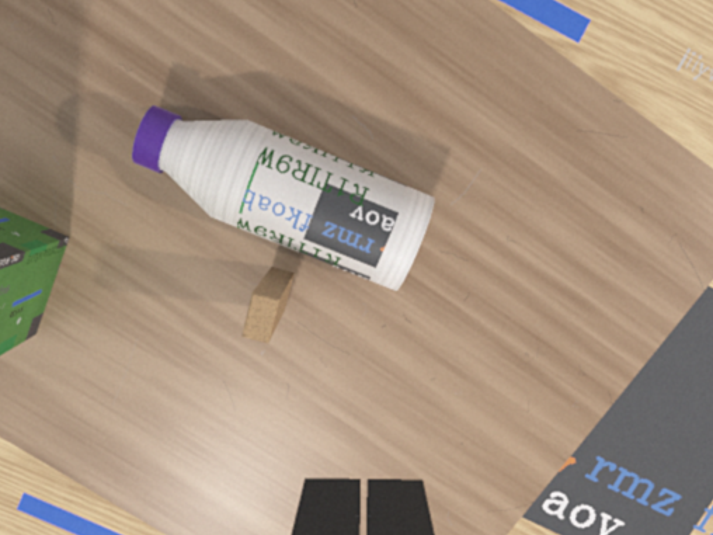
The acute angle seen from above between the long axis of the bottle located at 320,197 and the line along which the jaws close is 21°.
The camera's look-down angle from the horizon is 80°.
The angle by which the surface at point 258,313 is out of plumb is 90°.
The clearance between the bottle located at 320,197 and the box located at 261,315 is 1.6 centimeters.
